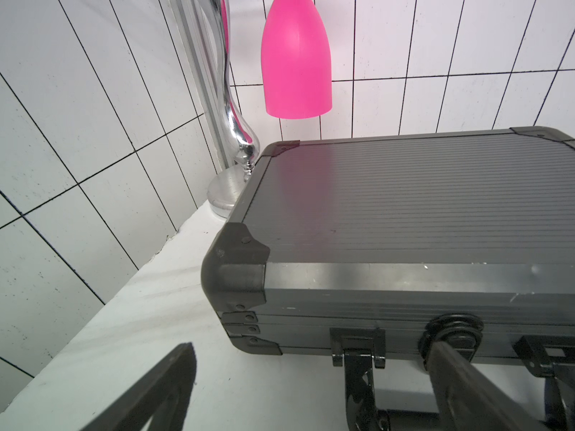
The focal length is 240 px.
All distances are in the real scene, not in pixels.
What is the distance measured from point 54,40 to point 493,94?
52.8cm

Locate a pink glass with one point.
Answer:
(297, 59)

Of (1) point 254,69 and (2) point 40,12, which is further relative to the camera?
(1) point 254,69

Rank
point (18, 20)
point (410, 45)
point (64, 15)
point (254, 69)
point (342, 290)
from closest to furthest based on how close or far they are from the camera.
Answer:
1. point (342, 290)
2. point (18, 20)
3. point (64, 15)
4. point (410, 45)
5. point (254, 69)

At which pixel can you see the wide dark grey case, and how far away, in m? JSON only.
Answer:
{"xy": [433, 208], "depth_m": 0.164}

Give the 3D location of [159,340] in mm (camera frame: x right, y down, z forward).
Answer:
(-112, 104, 221)

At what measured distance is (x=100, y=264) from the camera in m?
0.301

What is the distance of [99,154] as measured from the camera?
0.295 m

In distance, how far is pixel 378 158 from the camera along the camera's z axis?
230 mm

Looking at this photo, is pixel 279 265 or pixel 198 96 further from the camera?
pixel 198 96

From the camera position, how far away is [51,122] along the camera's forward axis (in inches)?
9.97

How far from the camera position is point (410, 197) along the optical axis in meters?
0.177

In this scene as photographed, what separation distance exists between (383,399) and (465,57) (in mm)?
400

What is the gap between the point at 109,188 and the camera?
30.8cm

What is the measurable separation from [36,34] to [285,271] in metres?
0.313

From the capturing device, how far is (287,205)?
0.623 ft

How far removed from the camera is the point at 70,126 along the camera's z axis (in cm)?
26.7

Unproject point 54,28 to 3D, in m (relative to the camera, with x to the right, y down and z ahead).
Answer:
(-0.227, -0.172, 0.250)

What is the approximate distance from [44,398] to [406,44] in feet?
1.713
